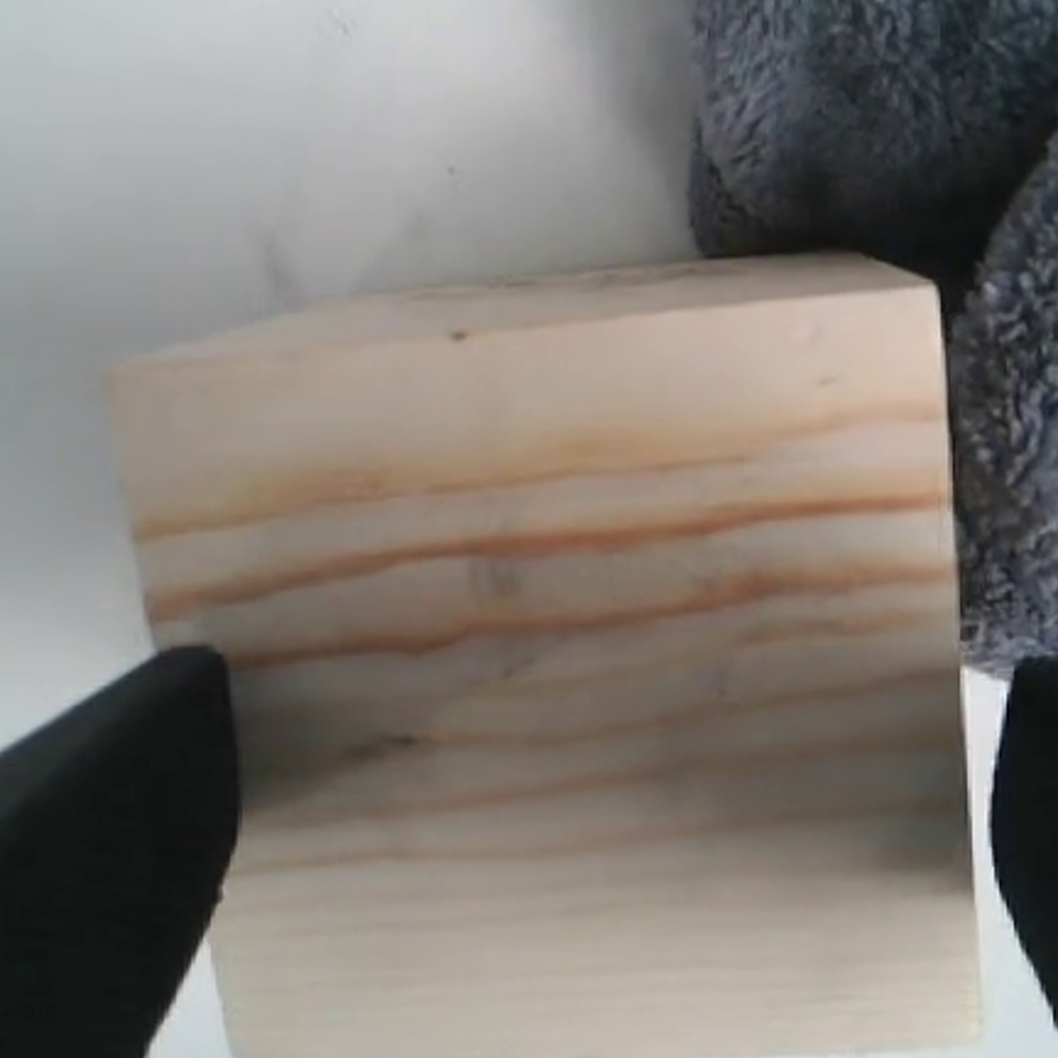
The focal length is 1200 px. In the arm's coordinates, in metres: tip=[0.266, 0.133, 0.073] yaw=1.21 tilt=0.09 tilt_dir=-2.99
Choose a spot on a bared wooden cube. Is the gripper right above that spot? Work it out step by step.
Bared wooden cube: pixel (566, 569)
Spot straight below the gripper: (616, 803)
Offset right in the picture ≈ -0.005 m
Offset up in the picture ≈ 0.025 m
Picture right, in the arm's axes = (cos(yaw), sin(yaw)) = (cos(1.21), sin(1.21)) = (0.353, 0.936)
Picture up, in the arm's axes = (-sin(yaw), cos(yaw)) = (-0.936, 0.353)
Move = offset right × picture right + offset up × picture up = -0.005 × (0.353, 0.936) + 0.025 × (-0.936, 0.353) = (-0.025, 0.004) m
Goal = tip + move = (0.266, 0.133) + (-0.025, 0.004) = (0.241, 0.137) m
Distance to move = √((-0.025)² + 0.004²) = 0.025 m
Lined up (within 0.02 m)? 0.025 ≥ 0.02, so no
